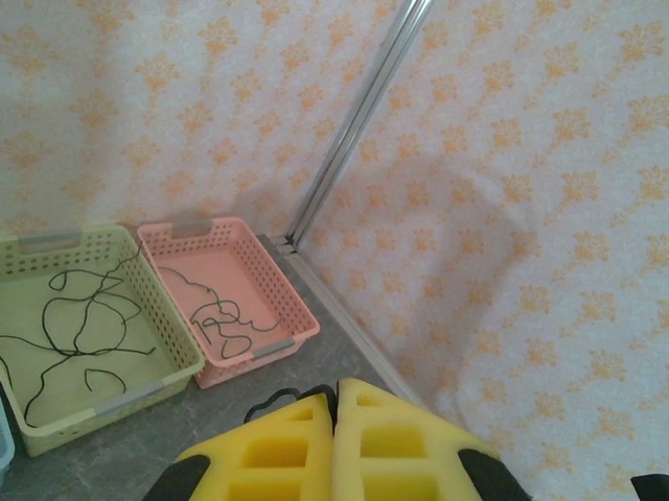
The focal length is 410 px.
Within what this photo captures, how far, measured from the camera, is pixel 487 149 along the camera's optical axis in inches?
27.38

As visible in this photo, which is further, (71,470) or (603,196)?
(603,196)

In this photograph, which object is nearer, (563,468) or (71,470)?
(71,470)

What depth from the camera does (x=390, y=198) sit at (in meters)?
0.844

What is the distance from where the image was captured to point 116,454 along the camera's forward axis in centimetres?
50.4

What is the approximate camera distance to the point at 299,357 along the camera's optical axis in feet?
2.436

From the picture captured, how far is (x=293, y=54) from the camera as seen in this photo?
65.4cm

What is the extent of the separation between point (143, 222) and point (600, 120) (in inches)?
28.81

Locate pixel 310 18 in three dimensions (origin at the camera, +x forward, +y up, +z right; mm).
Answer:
(625, 357, -28)

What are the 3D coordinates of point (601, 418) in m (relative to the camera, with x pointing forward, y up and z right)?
(0.644, -0.264, 0.431)

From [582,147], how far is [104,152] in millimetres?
689

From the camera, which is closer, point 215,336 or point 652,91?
point 652,91

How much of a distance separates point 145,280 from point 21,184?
0.681ft

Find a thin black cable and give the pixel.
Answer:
(287, 391)

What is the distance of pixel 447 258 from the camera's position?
78.0 centimetres

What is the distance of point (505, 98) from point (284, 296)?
19.74 inches

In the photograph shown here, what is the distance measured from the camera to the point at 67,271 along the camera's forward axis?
2.133 feet

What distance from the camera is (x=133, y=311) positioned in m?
0.653
